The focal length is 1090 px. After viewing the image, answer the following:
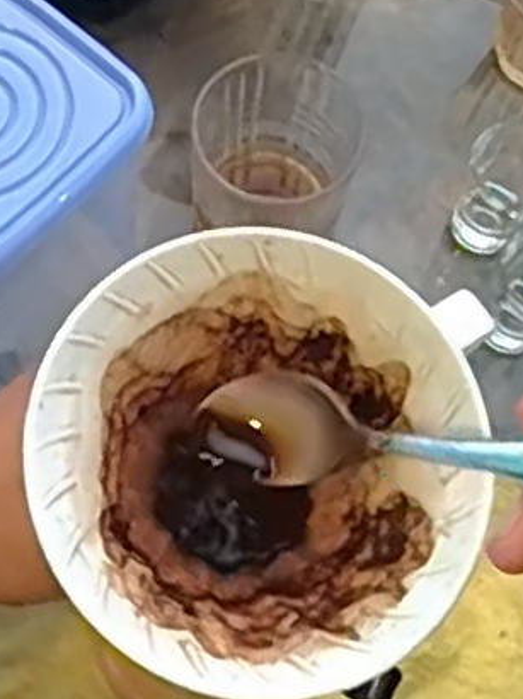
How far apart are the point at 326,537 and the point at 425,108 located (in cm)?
36.4

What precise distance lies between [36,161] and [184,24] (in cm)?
28.3

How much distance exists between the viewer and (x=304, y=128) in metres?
0.57

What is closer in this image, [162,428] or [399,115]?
[162,428]

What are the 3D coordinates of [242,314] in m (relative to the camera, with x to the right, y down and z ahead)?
(-0.005, -0.010, 0.306)

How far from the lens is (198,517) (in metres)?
0.33

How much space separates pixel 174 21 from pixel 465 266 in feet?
0.72

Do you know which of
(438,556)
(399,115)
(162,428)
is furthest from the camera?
(399,115)

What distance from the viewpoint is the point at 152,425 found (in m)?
0.31

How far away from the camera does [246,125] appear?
21.47 inches

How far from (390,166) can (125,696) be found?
30.5 cm

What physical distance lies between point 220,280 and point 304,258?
0.077 ft

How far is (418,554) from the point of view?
0.28 m

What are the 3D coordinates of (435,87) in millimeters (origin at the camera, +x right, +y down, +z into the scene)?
(101, -152, 621)

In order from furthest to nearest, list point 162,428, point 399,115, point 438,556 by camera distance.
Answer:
point 399,115, point 162,428, point 438,556

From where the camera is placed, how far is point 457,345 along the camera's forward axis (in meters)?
0.29

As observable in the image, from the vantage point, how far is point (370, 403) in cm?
30.7

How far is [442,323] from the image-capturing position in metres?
0.29

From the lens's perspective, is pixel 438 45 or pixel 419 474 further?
pixel 438 45

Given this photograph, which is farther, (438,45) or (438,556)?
(438,45)

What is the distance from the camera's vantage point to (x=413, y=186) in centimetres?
59.9

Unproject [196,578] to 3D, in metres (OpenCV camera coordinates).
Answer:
(-0.018, 0.061, 0.303)

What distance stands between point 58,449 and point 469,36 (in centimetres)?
45.7
